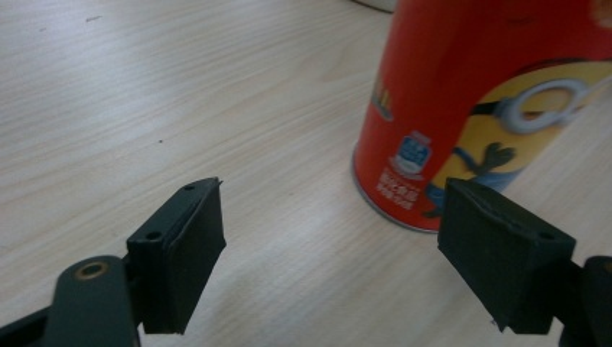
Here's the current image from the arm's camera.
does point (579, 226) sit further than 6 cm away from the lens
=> Yes.
